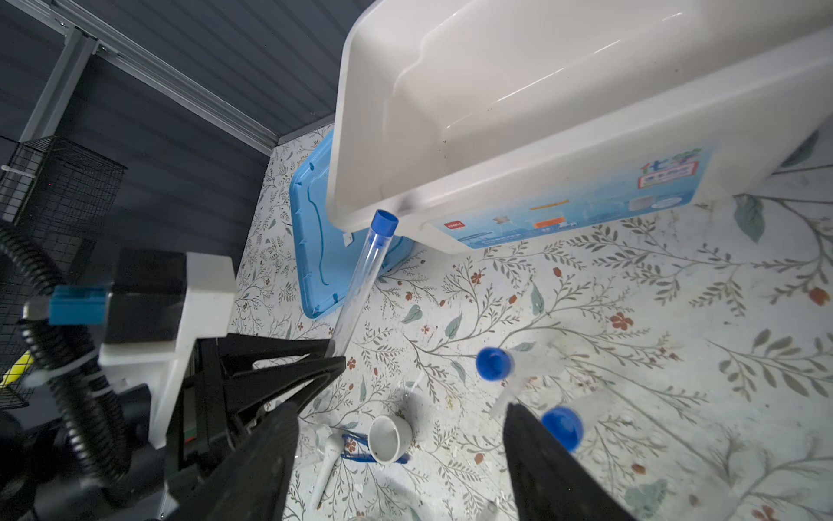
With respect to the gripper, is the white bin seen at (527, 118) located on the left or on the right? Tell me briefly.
I'd say right.

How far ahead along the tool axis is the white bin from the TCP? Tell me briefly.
Close to 31.6cm.

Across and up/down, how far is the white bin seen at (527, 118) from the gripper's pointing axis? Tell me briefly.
The gripper should go 15.6cm to the right and 6.6cm up.

